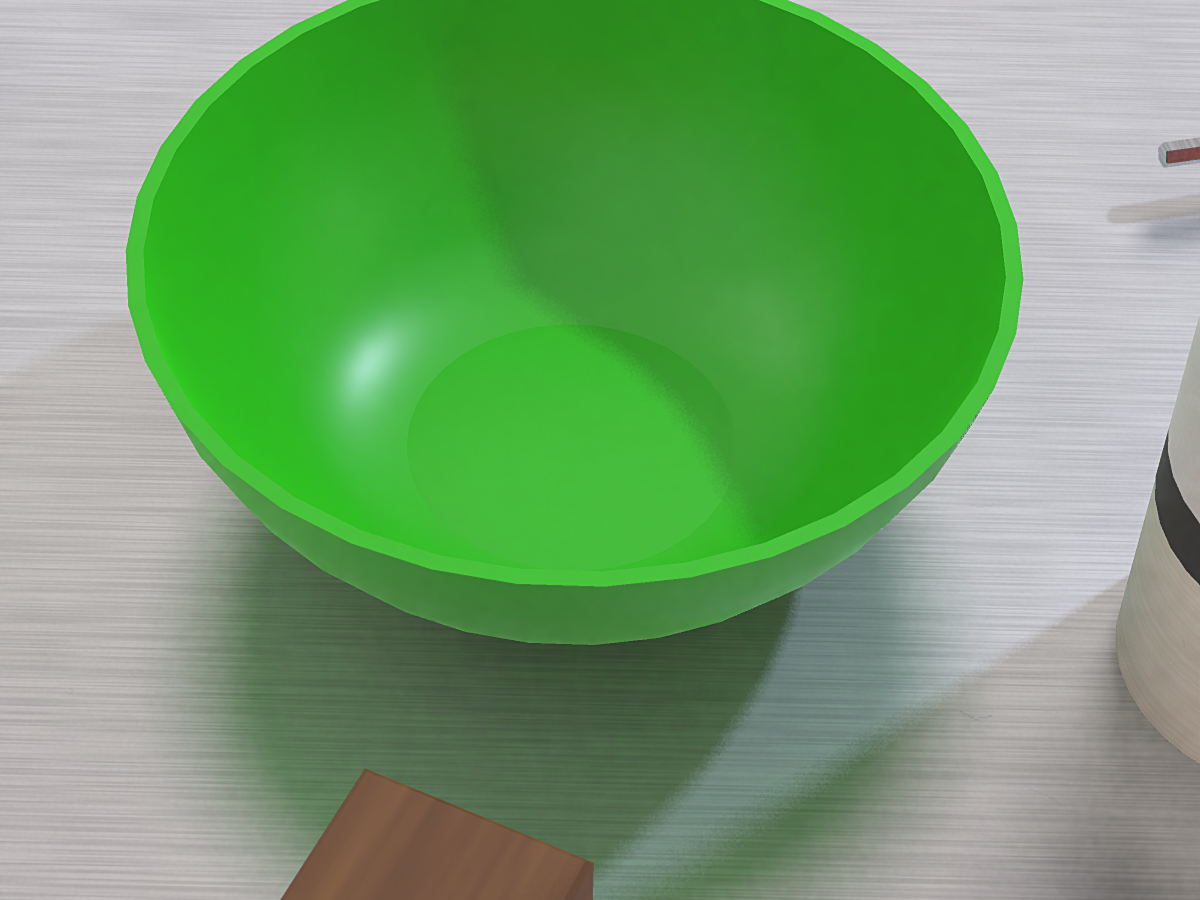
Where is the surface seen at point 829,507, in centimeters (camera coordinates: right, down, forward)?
(4.1, 1.0, 46.7)

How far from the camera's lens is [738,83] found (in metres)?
0.506

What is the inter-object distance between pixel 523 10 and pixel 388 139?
36 millimetres

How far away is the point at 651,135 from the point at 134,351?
0.360 feet

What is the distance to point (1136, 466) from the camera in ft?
1.627

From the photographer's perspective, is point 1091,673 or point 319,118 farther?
point 319,118

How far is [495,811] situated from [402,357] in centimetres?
10.2

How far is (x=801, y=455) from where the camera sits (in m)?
0.486

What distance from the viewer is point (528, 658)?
1.519ft

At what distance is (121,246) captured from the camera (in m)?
0.530

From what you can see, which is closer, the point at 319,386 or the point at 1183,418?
the point at 1183,418

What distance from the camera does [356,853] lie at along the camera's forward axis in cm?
38.0

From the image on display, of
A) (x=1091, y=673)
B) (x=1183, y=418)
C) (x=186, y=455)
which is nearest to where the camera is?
(x=1183, y=418)

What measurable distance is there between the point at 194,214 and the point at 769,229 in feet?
0.368

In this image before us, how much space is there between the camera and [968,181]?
469mm

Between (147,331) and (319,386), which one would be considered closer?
(147,331)

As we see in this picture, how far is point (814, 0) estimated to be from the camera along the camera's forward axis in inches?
23.10

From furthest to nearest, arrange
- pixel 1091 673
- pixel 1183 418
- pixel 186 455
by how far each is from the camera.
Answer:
pixel 186 455 → pixel 1091 673 → pixel 1183 418

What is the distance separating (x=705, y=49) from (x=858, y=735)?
5.49 inches

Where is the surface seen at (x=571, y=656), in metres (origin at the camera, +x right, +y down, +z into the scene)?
(-0.005, 0.037, 0.463)

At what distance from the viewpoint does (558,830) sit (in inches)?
17.29

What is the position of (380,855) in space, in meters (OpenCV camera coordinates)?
(-0.032, 0.059, 0.380)

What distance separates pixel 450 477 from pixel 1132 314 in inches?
5.63
